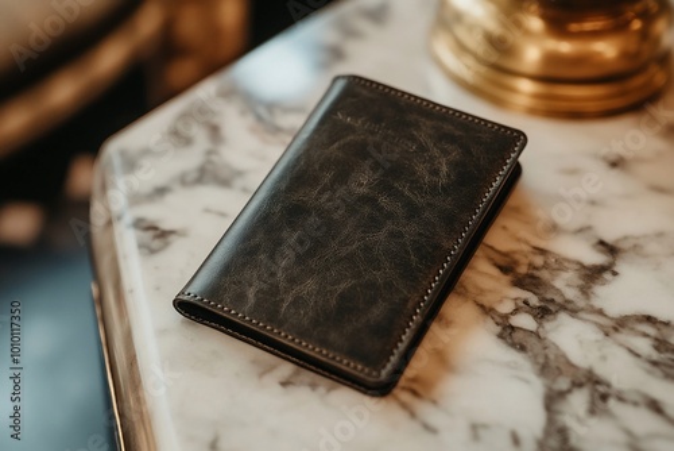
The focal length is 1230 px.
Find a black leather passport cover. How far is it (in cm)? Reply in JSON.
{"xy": [357, 232], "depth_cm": 54.5}
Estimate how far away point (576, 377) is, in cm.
52.9
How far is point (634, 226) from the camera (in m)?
0.587
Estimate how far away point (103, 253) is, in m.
0.600
